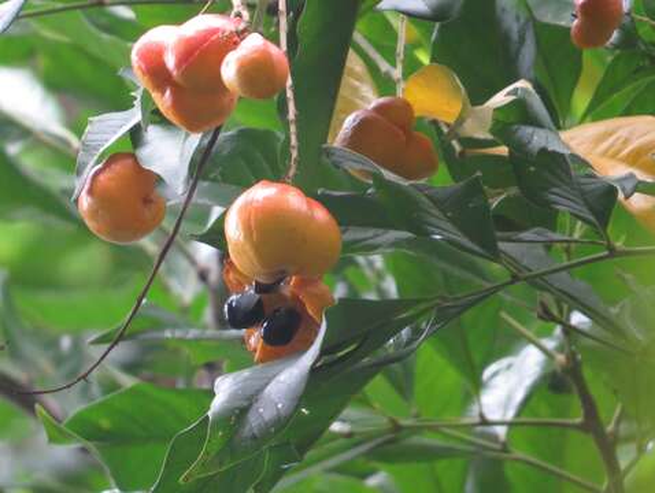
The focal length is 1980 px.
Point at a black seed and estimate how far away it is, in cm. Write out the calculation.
Pixel: (281, 326)
Opposite edges: (266, 343), (296, 311)
Size in pixels = √((296 − 266)² + (343 − 311)²) = 44 px
Physical size ≈ 1.2 cm
Depth = focal length × physical size ÷ size in pixels = 1980 × 1.2 ÷ 44 = 54.0 cm
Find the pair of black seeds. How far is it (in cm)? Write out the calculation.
Pixel: (255, 314)
Opposite edges: (225, 303), (296, 332)
Size in pixels = √((296 − 225)² + (332 − 303)²) = 77 px
Physical size ≈ 2.1 cm
Depth = focal length × physical size ÷ size in pixels = 1980 × 2.1 ÷ 77 = 54.0 cm
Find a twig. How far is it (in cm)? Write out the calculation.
Pixel: (148, 281)
Opposite edges: (60, 390), (219, 128)
Size in pixels = √((219 − 60)² + (390 − 128)²) = 306 px
Physical size ≈ 8.2 cm
Depth = focal length × physical size ÷ size in pixels = 1980 × 8.2 ÷ 306 = 53.1 cm
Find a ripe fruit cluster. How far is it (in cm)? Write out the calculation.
Pixel: (278, 267)
Opposite edges: (276, 358), (281, 184)
Size in pixels = √((281 − 276)² + (358 − 184)²) = 174 px
Physical size ≈ 4.4 cm
Depth = focal length × physical size ÷ size in pixels = 1980 × 4.4 ÷ 174 = 50.1 cm
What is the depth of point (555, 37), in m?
0.649
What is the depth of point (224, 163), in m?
0.637
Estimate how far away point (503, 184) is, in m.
0.597
